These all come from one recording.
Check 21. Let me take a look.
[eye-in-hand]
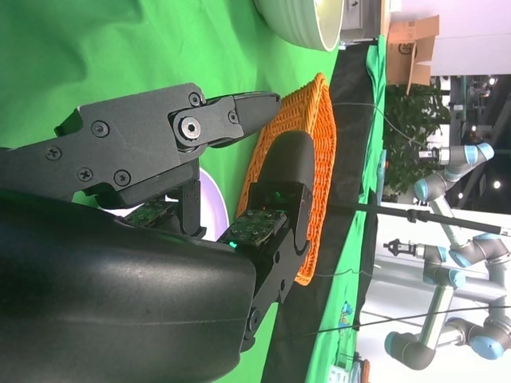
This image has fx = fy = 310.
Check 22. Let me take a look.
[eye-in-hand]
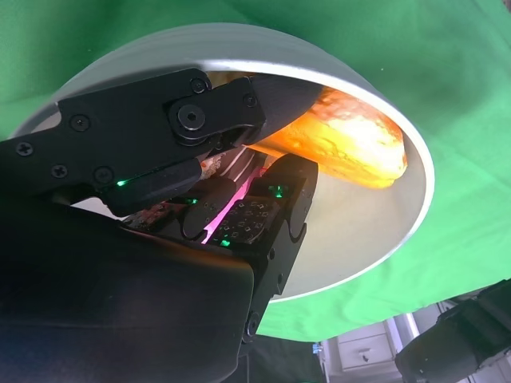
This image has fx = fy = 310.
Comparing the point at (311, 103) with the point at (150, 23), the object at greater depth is the point at (150, 23).
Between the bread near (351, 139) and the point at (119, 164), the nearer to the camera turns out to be the point at (119, 164).
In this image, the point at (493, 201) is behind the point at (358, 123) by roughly 17.2 centimeters.
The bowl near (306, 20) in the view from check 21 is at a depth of 37.1 centimeters.
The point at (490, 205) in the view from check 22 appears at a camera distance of 31.3 centimeters.
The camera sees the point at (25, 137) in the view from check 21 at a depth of 17.7 centimeters.
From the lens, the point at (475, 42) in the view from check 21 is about 238.1 centimeters away.
